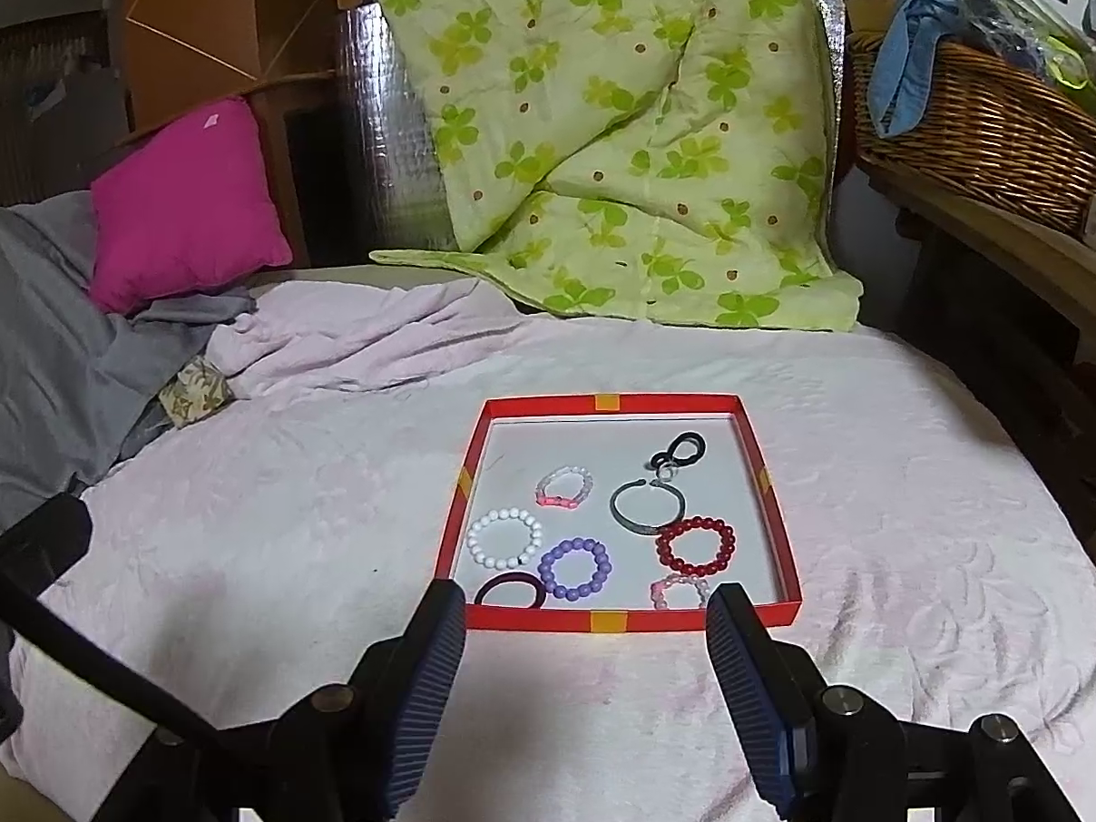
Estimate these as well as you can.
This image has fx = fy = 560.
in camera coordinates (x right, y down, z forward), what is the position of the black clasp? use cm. (9.6, 0.5, 54.0)
